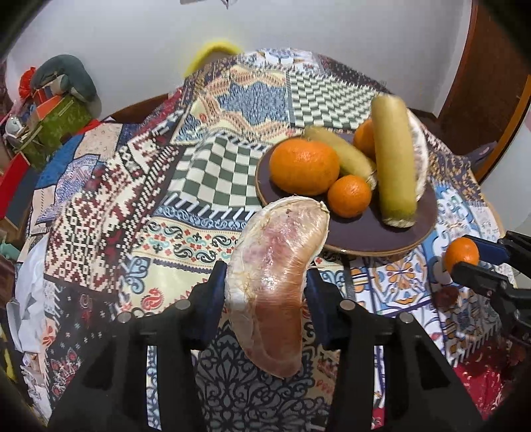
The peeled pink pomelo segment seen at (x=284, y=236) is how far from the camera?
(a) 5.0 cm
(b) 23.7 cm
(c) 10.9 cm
c
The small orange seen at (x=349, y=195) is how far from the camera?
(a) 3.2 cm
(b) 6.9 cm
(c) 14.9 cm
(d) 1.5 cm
c
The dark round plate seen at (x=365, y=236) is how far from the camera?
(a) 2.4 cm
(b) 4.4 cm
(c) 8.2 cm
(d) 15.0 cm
d
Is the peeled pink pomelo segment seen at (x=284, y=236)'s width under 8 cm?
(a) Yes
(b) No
a
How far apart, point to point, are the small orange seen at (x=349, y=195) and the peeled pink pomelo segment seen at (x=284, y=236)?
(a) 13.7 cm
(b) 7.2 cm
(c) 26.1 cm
b
